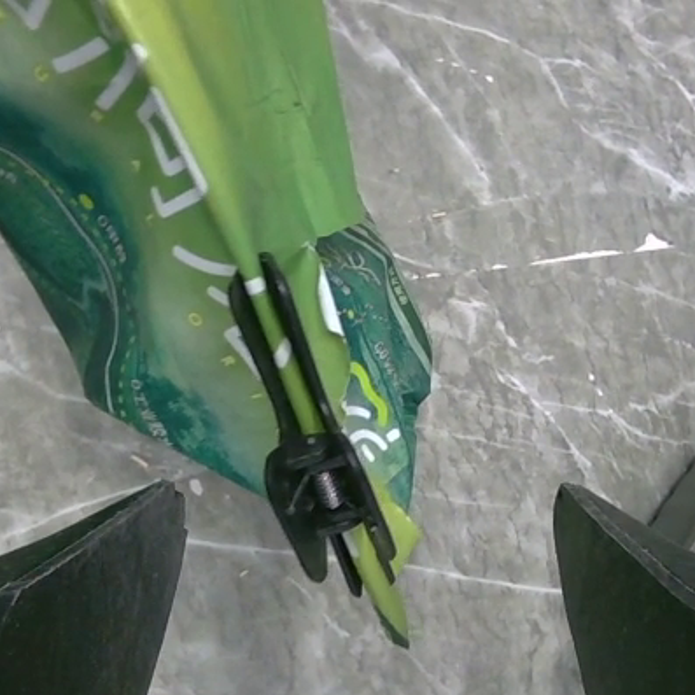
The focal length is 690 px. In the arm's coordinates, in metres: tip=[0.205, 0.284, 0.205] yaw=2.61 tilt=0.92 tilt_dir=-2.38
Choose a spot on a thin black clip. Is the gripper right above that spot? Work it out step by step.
Thin black clip: pixel (317, 485)
Going straight down, the gripper lands at: (349, 495)
Offset right in the image ≈ -0.007 m
Offset up in the image ≈ 0.003 m
Image right, in the arm's axes = (cos(yaw), sin(yaw)) = (cos(2.61), sin(2.61)) = (-0.862, 0.507)
Image up, in the arm's axes = (-sin(yaw), cos(yaw)) = (-0.507, -0.862)
Move = offset right × image right + offset up × image up = -0.007 × (-0.862, 0.507) + 0.003 × (-0.507, -0.862) = (0.005, -0.006) m
Target = tip + move = (0.205, 0.284) + (0.005, -0.006) = (0.210, 0.278) m
Distance to move = √(0.005² + (-0.006)²) = 0.008 m
Lined up (within 0.02 m)? 0.008 < 0.02, so yes
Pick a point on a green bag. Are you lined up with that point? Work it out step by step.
Green bag: pixel (154, 144)
Going straight down, the gripper lands at: (349, 495)
Offset right in the image ≈ -0.044 m
Offset up in the image ≈ 0.080 m
Image right, in the arm's axes = (cos(yaw), sin(yaw)) = (cos(2.61), sin(2.61)) = (-0.862, 0.507)
Image up, in the arm's axes = (-sin(yaw), cos(yaw)) = (-0.507, -0.862)
Move = offset right × image right + offset up × image up = -0.044 × (-0.862, 0.507) + 0.080 × (-0.507, -0.862) = (-0.003, -0.091) m
Target = tip + move = (0.205, 0.284) + (-0.003, -0.091) = (0.202, 0.193) m
Distance to move = √((-0.003)² + (-0.091)²) = 0.091 m
Lined up (within 0.02 m)? 0.091 ≥ 0.02, so no
